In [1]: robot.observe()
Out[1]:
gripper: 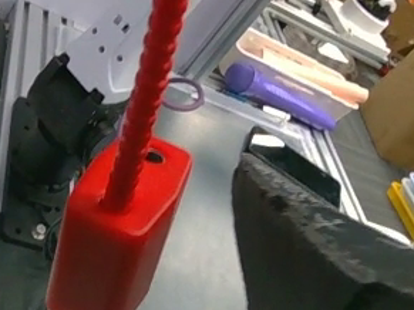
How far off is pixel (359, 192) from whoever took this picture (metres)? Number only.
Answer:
2.99
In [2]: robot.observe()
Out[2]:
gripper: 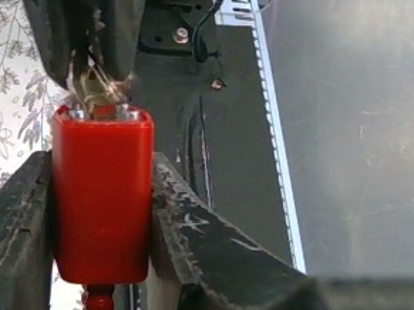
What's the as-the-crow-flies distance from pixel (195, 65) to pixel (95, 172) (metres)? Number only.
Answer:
0.43
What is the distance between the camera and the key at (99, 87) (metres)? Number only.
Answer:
0.11
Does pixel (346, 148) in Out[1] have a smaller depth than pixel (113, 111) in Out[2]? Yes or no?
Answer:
no
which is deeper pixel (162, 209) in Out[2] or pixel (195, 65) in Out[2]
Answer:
pixel (195, 65) in Out[2]
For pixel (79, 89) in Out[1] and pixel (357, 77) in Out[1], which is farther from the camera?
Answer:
pixel (357, 77) in Out[1]
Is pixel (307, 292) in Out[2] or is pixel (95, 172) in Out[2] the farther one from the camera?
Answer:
pixel (95, 172) in Out[2]
